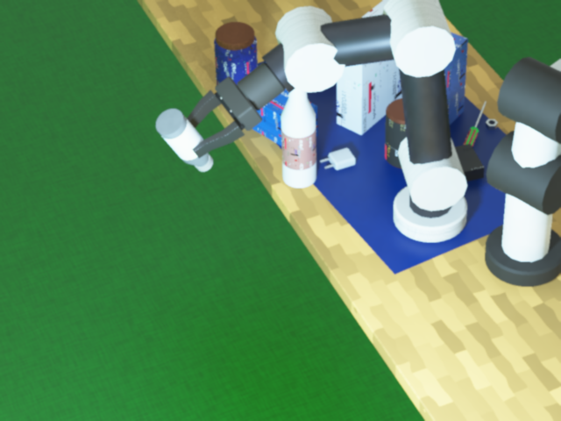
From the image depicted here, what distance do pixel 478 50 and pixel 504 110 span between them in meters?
1.712

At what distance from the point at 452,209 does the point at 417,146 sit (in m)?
0.171

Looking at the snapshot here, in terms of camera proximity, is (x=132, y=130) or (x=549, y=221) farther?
(x=132, y=130)

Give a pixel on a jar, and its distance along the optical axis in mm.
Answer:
[235, 51], 3158 mm

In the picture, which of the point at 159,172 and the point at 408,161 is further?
the point at 159,172

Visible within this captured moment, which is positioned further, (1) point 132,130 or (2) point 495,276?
(1) point 132,130

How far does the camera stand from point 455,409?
8.780 feet

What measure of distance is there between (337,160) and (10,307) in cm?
99.2

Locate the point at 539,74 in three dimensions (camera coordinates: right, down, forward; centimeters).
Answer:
(40.0, -20.9, 267.0)

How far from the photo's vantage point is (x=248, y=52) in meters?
3.164

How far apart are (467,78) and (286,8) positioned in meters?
0.421

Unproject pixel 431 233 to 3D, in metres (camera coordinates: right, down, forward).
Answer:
(0.257, 0.039, 2.937)

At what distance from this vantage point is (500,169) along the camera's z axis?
276.3cm

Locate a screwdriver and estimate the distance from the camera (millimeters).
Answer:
(473, 131), 3148 millimeters

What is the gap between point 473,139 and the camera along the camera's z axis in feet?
10.294

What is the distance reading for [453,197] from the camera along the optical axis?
290.4 cm

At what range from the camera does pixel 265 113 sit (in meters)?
3.138

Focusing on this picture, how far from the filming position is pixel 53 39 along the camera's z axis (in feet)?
14.666

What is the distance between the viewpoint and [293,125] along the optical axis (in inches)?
117.22
